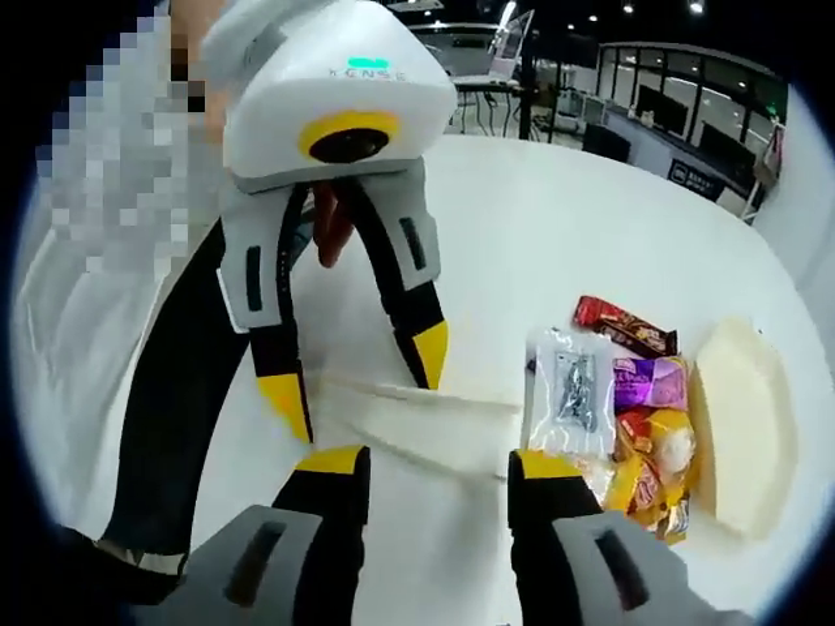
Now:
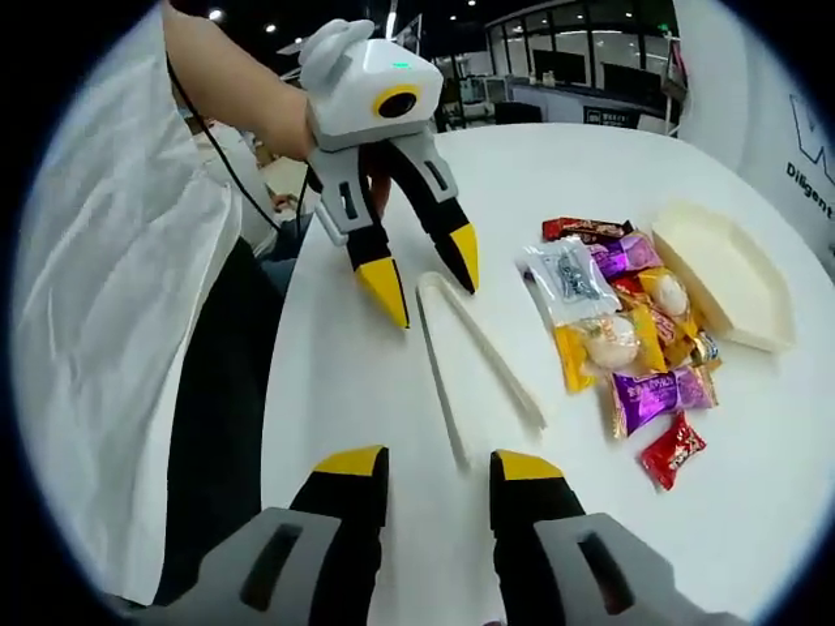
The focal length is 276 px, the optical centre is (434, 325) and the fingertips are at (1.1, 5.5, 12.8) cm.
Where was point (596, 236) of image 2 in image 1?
[633, 341]
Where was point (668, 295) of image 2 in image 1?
[672, 451]
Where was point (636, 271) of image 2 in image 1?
[652, 409]
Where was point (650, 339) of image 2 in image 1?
[621, 503]
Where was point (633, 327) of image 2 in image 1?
[610, 485]
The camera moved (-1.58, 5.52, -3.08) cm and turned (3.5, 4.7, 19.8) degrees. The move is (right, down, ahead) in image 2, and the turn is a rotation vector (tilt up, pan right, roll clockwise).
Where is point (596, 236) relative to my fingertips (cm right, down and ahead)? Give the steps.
Match in image 1: (633, 341)
Lens distortion: too large to triangulate
Estimated depth ~ 21.2 cm
Right of the camera ~ 14.8 cm
Down from the camera ~ -8.1 cm
Offset = (right, down, depth) - fingertips = (14.8, -8.1, 21.2) - (1.1, 5.5, 12.8) = (13.7, -13.6, 8.4) cm
If I closed now, would that point be between the fingertips? no
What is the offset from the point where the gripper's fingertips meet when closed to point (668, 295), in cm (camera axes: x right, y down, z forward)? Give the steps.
Match in image 1: (672, 451)
Lens distortion: too large to triangulate
Estimated depth ~ 15.0 cm
Right of the camera ~ 17.4 cm
Down from the camera ~ -2.2 cm
Offset = (right, down, depth) - fingertips = (17.4, -2.2, 15.0) - (1.1, 5.5, 12.8) = (16.3, -7.7, 2.2) cm
If I closed now, would that point be between the fingertips? no
